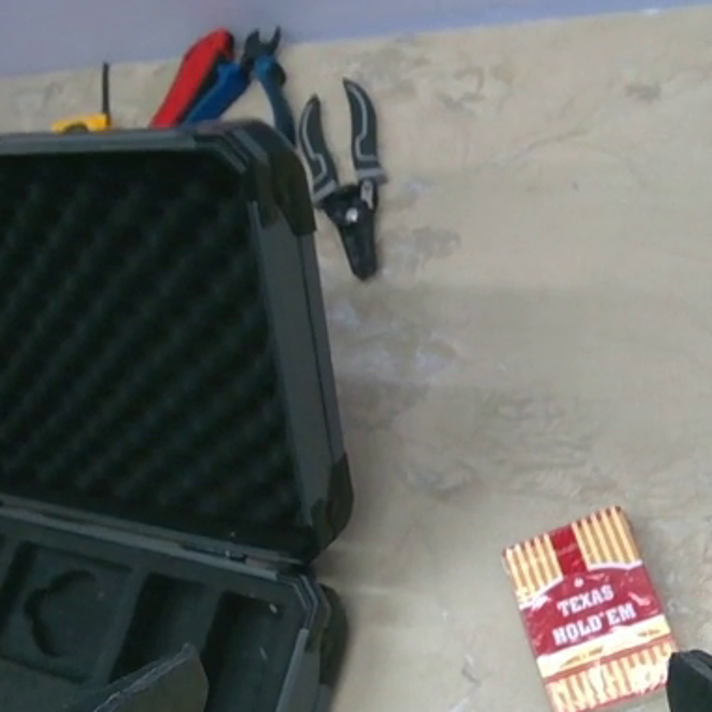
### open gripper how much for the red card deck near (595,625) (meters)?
Close to 0.064 m.

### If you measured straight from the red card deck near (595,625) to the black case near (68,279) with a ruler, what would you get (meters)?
0.323 m or so.

